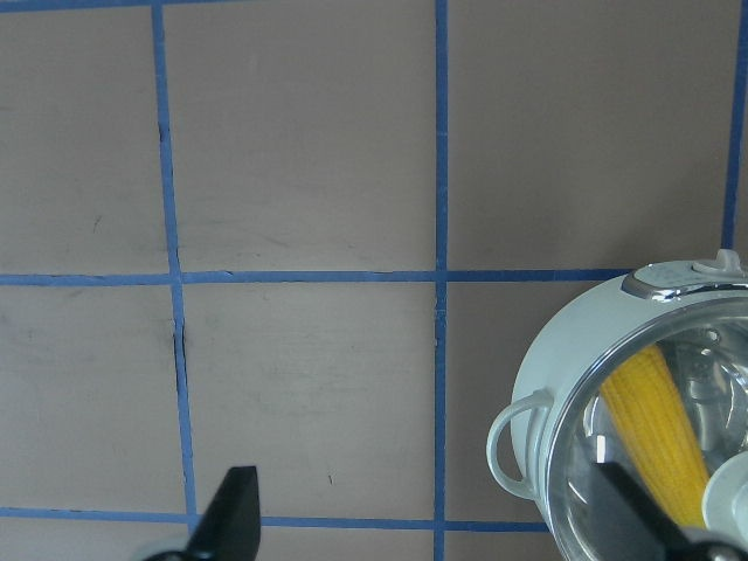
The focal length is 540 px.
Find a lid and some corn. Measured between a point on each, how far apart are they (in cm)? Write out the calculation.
Lid: at (658, 409), depth ≈ 38.1 cm
Corn: at (639, 392), depth ≈ 38.0 cm
Gap across the image ≈ 1.9 cm
Depth gap = 38.1 - 38.0 = 0.1 cm
Distance = √(gap across the image² + depth gap²) = √(1.9² + 0.1²) = 1.9 cm
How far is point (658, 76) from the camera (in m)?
0.435
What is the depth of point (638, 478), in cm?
40.8
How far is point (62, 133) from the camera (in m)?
0.475
